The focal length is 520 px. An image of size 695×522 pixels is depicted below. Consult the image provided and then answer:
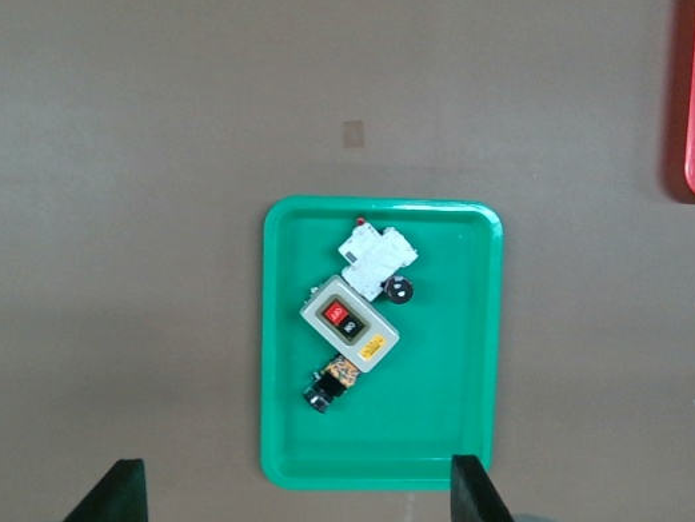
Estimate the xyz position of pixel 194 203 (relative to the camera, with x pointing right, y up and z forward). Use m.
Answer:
(-0.172, 0.064, 0.575)

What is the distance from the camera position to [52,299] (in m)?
0.57

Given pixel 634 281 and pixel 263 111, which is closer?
pixel 263 111

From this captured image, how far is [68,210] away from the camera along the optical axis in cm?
56.6

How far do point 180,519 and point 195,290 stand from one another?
27.7 centimetres

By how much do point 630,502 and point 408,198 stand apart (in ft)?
1.54

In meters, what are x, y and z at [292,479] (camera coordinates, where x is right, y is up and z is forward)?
(-0.062, -0.248, 0.577)

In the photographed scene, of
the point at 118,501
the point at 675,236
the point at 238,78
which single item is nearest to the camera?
the point at 118,501

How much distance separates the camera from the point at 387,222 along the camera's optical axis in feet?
1.93

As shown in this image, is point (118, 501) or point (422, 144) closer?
point (118, 501)

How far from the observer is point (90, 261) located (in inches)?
22.49

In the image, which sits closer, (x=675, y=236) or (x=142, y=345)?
(x=142, y=345)

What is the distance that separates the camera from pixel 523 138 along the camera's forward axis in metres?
0.60

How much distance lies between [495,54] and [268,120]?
0.27m

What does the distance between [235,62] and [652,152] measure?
0.49 m

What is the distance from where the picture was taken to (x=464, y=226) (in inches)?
23.47

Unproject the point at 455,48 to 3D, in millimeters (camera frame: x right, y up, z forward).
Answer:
(120, 237, 584)

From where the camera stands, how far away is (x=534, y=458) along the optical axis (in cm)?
62.8

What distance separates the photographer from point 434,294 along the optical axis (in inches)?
23.70

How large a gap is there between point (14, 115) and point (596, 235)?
673 millimetres

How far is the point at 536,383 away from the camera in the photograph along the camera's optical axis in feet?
2.04

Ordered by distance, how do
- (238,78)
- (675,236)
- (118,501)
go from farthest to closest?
(675,236) > (238,78) > (118,501)

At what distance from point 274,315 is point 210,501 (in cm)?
24.4
